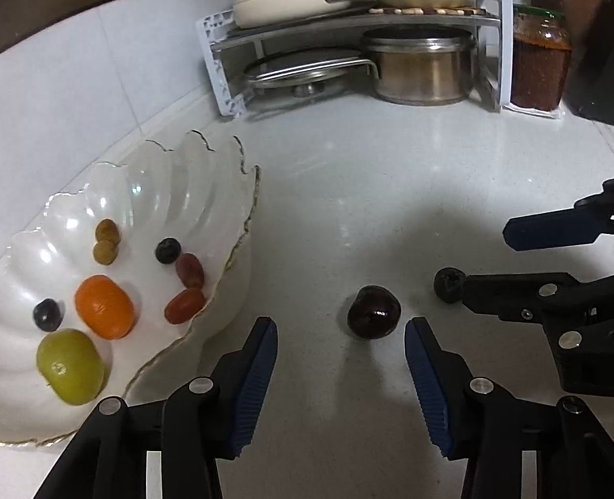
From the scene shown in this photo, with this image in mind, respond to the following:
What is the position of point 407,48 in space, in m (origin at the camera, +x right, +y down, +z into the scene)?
(0.113, -0.238, 0.316)

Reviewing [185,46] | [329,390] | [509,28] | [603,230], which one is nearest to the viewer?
[603,230]

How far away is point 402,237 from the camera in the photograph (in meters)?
0.22

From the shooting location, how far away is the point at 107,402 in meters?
0.07

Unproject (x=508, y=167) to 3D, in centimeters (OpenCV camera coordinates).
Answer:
(18.7, -7.6, 25.4)

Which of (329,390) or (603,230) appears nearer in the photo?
(603,230)

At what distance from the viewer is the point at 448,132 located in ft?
1.04

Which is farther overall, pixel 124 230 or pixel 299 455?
pixel 124 230

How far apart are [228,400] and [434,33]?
415mm

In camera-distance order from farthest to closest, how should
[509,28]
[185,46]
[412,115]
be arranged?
[185,46] > [412,115] > [509,28]

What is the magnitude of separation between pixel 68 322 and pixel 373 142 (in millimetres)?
348

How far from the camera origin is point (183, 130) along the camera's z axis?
17.17 inches

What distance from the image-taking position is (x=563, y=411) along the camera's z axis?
2.12 inches

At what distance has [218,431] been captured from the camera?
0.218ft

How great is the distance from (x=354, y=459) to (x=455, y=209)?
0.19 m

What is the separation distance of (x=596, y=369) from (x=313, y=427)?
12.7 cm

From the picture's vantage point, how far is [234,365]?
0.09 m

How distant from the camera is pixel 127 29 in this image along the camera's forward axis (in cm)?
30.8

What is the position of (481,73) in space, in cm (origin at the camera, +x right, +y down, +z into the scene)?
(26.0, -26.9, 38.7)

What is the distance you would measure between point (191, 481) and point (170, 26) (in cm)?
52.5

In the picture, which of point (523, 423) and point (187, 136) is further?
point (187, 136)

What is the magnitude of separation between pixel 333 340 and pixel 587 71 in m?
0.51

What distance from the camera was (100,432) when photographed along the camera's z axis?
0.191 feet
